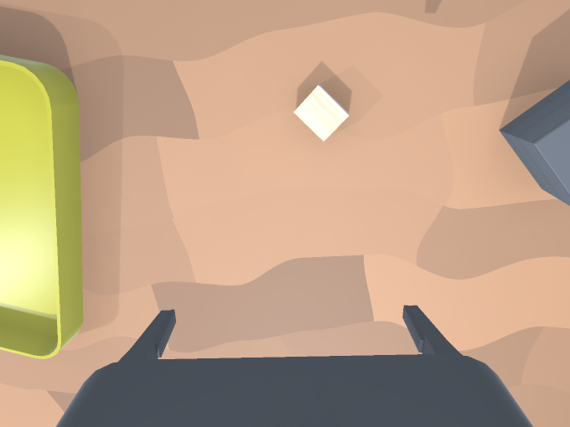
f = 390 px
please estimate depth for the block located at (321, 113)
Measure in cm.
Looks like 24.2 cm.
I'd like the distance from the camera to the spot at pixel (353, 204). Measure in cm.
That's 27.2 cm.
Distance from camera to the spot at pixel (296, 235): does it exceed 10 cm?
Yes
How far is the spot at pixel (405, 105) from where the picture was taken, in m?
Estimated at 0.245 m.
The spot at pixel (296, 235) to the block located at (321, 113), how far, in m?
0.091 m
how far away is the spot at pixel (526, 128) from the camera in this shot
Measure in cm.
Approximately 21.7 cm.
